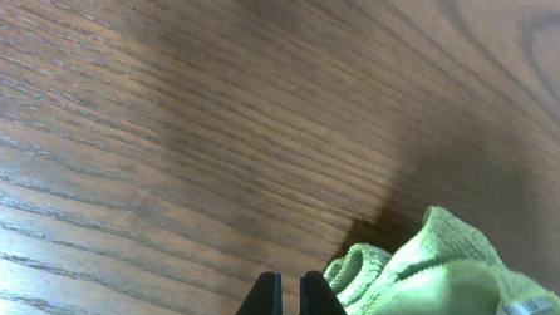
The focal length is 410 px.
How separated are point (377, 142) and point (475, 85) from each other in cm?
8.2

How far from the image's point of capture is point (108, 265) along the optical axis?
0.176 meters

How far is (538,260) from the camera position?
0.972 ft

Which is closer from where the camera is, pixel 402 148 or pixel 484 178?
pixel 402 148

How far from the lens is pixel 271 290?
0.269 ft

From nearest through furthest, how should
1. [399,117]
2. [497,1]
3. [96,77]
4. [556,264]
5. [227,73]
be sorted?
[96,77] < [227,73] < [399,117] < [497,1] < [556,264]

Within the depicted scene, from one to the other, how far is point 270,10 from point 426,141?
119 mm

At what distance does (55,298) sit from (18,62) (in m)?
0.096

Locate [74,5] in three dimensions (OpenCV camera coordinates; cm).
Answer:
(-8.1, -6.0, 16.0)

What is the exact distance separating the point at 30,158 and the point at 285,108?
0.366ft

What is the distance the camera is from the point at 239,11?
18.6 centimetres

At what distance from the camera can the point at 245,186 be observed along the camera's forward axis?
0.197m

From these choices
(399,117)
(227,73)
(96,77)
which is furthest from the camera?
(399,117)

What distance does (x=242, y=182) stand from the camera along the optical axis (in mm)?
197

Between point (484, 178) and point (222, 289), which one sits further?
point (484, 178)

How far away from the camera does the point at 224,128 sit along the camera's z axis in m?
0.190

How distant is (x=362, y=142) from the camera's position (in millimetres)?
222

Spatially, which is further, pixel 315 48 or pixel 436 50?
pixel 436 50

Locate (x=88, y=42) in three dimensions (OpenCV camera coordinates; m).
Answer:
(-0.077, -0.047, 0.163)

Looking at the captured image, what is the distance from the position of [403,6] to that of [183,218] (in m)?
0.163

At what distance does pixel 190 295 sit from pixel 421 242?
0.367 feet

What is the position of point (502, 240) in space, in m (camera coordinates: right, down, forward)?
(0.153, 0.057, 0.278)

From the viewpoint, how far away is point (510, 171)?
27.3 cm
